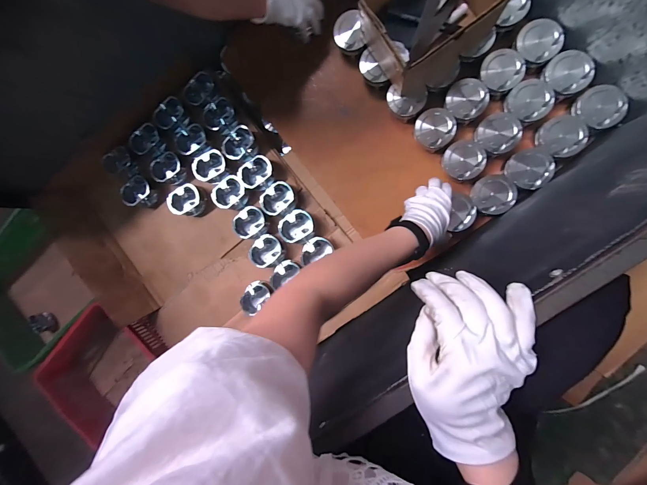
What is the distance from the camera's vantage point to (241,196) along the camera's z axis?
65.1cm

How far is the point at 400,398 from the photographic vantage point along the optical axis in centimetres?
28.8

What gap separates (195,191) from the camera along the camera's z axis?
661 mm

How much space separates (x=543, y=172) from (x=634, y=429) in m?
0.926

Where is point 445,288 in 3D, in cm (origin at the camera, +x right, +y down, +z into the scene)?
(11.6, 4.4, 26.9)

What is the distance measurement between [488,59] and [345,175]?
13.47 inches

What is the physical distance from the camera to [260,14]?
1.602 ft

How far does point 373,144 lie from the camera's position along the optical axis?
0.621 metres

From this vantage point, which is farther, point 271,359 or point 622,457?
point 622,457

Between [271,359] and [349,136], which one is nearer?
[271,359]

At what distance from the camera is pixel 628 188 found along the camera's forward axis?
309 millimetres

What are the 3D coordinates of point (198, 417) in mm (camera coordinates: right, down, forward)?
(-70, 98, 160)

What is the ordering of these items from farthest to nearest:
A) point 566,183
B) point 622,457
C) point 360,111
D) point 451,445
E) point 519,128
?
point 622,457
point 360,111
point 519,128
point 566,183
point 451,445

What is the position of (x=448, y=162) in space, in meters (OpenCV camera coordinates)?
(0.244, -0.155, 0.553)

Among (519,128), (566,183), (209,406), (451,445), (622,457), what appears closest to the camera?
(209,406)

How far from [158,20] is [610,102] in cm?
91.1

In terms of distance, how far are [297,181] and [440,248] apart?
1.144ft

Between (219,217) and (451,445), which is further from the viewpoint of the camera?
(219,217)

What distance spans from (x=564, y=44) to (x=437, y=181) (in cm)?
33.4

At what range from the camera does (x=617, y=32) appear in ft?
1.448

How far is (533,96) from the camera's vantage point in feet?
1.706

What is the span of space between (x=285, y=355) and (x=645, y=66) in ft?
2.217

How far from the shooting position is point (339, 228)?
64.3cm
